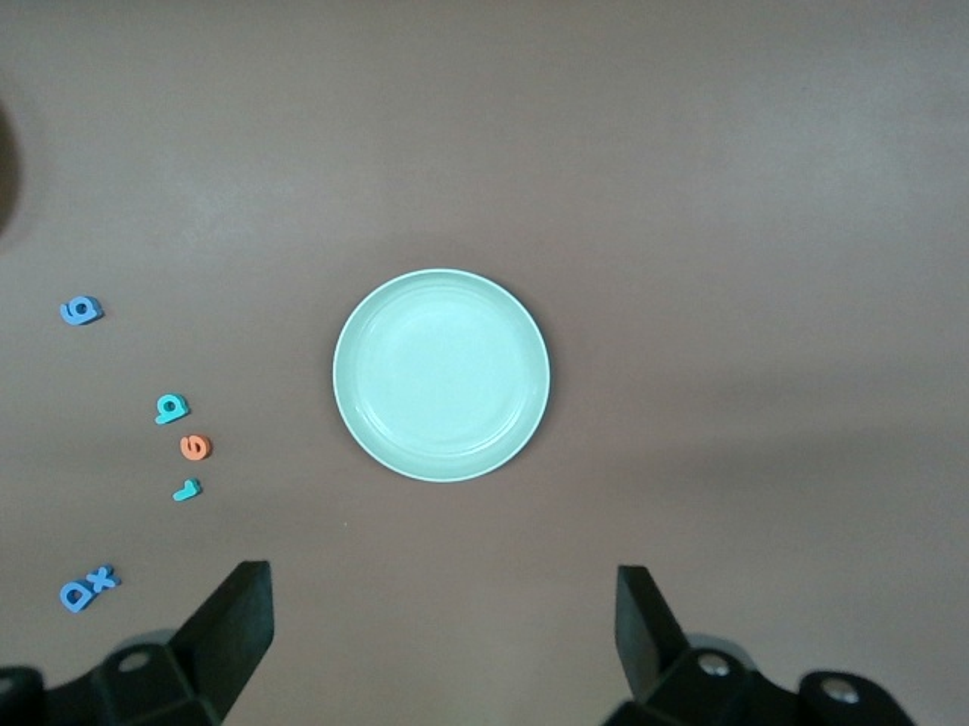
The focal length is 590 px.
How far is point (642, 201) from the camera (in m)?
0.529
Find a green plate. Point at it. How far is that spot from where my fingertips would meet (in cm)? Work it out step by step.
Where the fingertips would meet: pixel (449, 578), depth ~ 16.4 cm
Green plate: pixel (442, 374), depth ~ 55.5 cm
Forward = object depth - fingertip depth = 55.5 - 16.4 = 39.1 cm
Right of the fingertips ~ -3.2 cm
Down from the fingertips ~ -5.1 cm
Total distance = sqrt(forward**2 + right**2 + down**2) = sqrt(39.1**2 + (-3.2)**2 + (-5.1)**2) = 39.6 cm
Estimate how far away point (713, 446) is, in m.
0.563
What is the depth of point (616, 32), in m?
0.507
